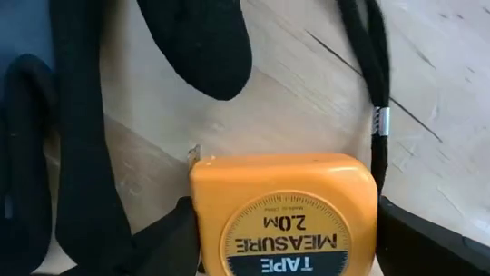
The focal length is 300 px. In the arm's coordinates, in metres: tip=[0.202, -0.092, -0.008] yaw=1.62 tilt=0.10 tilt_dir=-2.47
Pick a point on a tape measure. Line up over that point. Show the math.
Tape measure: pixel (286, 204)
Where the gripper would land: (291, 214)
Offset right in the picture ≈ -0.002 m
Offset up in the picture ≈ 0.012 m
Picture right, in the arm's axes = (cos(yaw), sin(yaw)) = (cos(1.62), sin(1.62)) = (-0.049, 0.999)
Picture up, in the arm's axes = (-sin(yaw), cos(yaw)) = (-0.999, -0.049)
Move = offset right × picture right + offset up × picture up = -0.002 × (-0.049, 0.999) + 0.012 × (-0.999, -0.049) = (-0.012, -0.003) m
Target = tip + move = (0.202, -0.092) + (-0.012, -0.003) = (0.190, -0.095) m
Distance to move = √((-0.012)² + (-0.003)²) = 0.012 m
Lined up before the move (within 0.02 m)? 0.012 < 0.02, so yes
